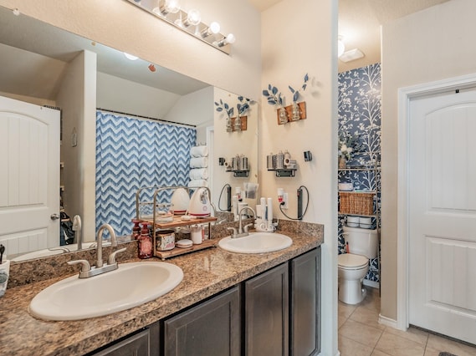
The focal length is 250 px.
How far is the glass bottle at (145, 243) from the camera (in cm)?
129.3
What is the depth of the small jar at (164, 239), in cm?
132.3
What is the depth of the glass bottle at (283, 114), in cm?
199.8
